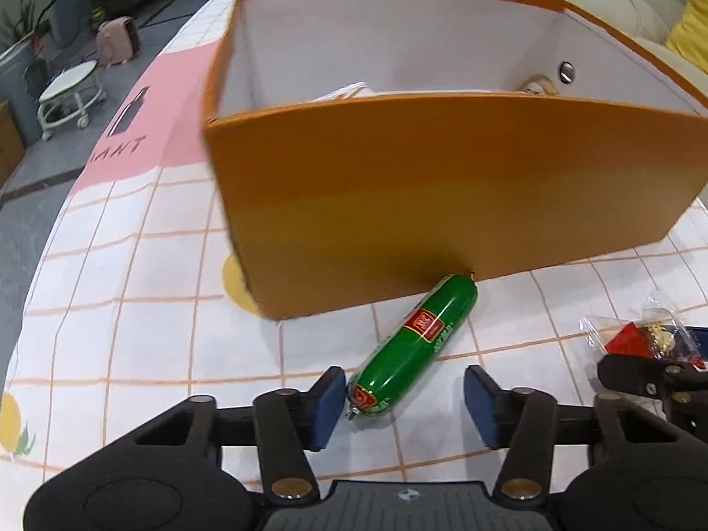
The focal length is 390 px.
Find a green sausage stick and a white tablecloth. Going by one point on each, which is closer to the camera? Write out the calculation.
Green sausage stick: pixel (417, 341), depth ≈ 16.1 cm
White tablecloth: pixel (145, 268), depth ≈ 19.5 cm
Compare the depths: 16.1 < 19.5
Answer: green sausage stick
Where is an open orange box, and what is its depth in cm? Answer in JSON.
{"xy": [459, 184], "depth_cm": 14.8}
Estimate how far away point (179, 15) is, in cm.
170.0
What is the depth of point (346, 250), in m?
0.161
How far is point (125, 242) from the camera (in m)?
0.203
